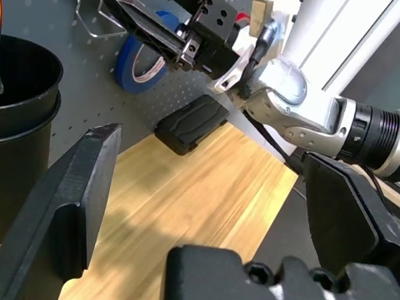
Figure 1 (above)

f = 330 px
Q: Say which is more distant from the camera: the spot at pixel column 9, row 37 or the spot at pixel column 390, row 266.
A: The spot at pixel column 9, row 37.
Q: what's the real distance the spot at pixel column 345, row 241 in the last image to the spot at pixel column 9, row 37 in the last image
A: Around 8.3 inches.
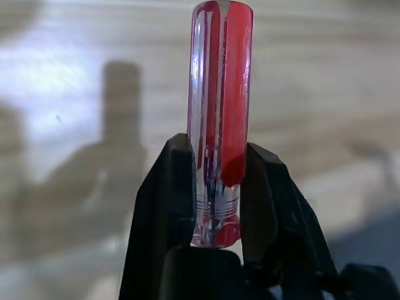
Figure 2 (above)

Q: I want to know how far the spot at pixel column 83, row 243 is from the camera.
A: Around 7.0 inches.
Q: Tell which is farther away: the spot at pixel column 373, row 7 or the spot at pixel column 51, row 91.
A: The spot at pixel column 373, row 7.
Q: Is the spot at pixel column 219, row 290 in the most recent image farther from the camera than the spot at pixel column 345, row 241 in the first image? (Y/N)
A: N.
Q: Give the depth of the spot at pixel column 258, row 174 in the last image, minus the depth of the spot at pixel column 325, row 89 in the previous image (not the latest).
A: -36.8 inches.
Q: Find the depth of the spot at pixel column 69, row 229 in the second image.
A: Around 6.9 inches.
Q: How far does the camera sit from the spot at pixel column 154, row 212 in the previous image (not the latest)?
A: Around 20.5 inches.
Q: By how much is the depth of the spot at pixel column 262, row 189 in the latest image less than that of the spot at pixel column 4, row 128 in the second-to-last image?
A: 2.5 inches.
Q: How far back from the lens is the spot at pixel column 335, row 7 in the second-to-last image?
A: Around 34.4 inches.
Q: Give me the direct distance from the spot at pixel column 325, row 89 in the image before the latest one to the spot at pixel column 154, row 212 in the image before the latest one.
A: Around 29.6 inches.
